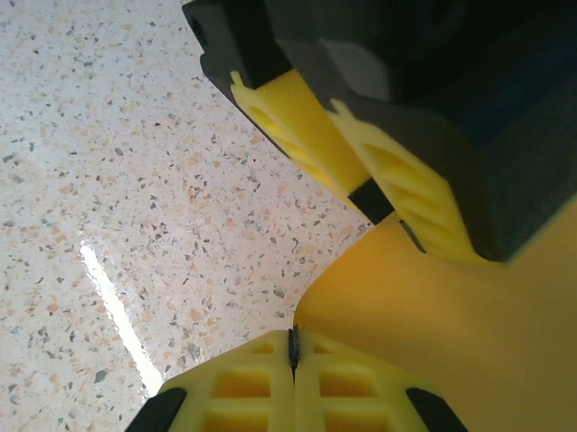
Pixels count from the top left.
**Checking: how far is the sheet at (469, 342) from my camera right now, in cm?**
About 12.1 centimetres.

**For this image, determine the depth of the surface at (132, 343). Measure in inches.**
About 5.2 inches.

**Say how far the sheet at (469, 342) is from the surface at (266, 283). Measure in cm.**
About 7.5 centimetres.

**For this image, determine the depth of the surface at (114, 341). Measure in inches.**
About 5.2 inches.

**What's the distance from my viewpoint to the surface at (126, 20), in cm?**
About 16.6 centimetres.

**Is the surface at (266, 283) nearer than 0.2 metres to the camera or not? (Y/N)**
Y.

